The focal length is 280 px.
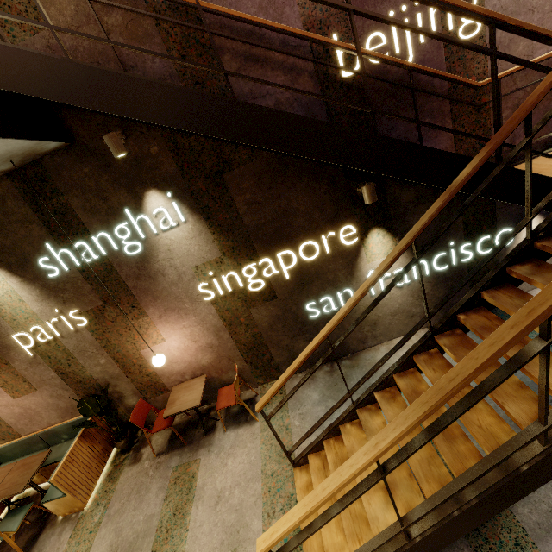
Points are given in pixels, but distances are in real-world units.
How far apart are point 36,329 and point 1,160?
2.64 m

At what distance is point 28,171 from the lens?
3.45m

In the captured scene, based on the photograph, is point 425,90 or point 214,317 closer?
point 425,90

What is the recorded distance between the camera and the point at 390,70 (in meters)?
3.30

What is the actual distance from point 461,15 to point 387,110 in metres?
1.42

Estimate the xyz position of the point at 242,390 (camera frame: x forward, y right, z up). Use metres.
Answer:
(5.14, -0.62, -2.13)

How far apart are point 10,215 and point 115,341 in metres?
2.25

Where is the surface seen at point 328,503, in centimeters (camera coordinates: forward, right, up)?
(288, 55, -238)

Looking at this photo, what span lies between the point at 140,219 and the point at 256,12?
109 inches

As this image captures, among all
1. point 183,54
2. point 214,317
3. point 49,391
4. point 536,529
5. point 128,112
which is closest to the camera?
point 128,112

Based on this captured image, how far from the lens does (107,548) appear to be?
3.65 metres

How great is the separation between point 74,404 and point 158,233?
12.2 feet

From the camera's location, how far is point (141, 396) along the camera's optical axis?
5.03 meters

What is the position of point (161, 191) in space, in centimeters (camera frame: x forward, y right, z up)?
(365, -151, 112)

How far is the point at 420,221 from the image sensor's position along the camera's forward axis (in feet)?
7.75

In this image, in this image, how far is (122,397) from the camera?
16.4ft

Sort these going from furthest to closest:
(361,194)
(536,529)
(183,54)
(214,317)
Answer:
(214,317) → (361,194) → (183,54) → (536,529)

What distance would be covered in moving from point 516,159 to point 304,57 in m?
3.21

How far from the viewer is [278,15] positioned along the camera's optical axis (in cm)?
302

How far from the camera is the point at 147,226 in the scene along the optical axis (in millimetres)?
3826

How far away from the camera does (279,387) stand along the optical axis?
2.92 meters

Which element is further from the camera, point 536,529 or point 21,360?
point 21,360

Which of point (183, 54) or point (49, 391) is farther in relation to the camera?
point (49, 391)
